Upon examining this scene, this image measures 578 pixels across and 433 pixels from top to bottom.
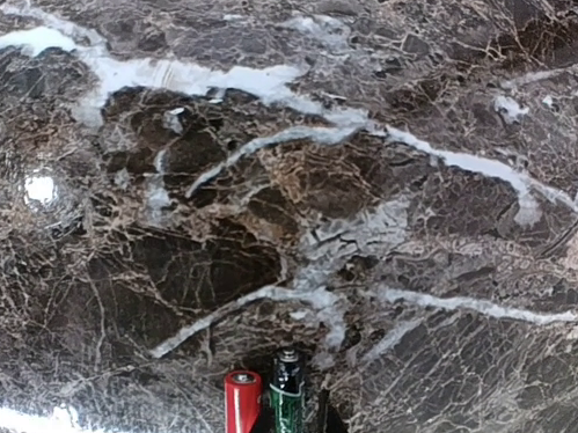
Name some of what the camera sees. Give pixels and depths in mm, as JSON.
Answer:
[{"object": "red battery", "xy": [240, 408], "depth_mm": 100}, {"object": "green-and-black battery", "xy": [286, 412], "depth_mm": 101}]

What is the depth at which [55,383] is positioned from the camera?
105 millimetres

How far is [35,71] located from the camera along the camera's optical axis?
0.10 meters

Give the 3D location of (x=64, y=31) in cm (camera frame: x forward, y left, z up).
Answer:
(9.6, 6.7, 5.5)

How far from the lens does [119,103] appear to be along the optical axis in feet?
0.33

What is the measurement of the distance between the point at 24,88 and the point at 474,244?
143 mm

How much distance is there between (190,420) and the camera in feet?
0.36

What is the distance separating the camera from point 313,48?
0.333 feet

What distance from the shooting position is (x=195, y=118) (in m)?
0.10

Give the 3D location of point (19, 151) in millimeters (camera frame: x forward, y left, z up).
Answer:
(98, 80, 20)

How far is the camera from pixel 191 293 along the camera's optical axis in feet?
0.35

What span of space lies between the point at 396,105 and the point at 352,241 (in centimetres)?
4.0

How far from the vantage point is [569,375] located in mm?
117

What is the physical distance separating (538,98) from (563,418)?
0.409ft
